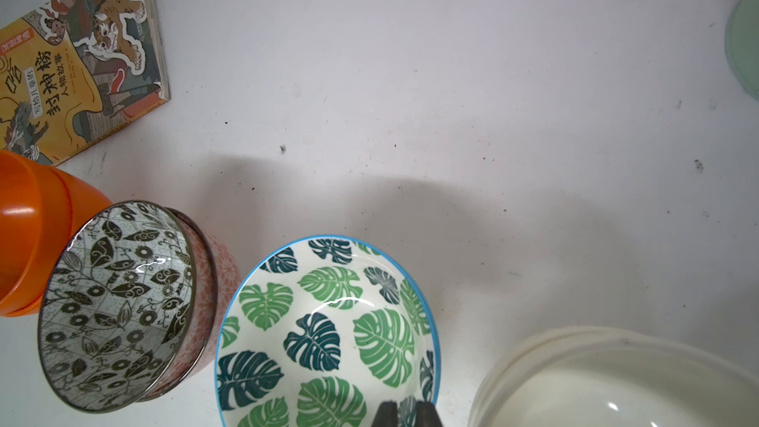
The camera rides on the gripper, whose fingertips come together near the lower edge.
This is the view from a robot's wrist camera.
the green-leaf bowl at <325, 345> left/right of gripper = left
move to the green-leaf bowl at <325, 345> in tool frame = 51 mm to the left, 49 mm down, 83 mm forward
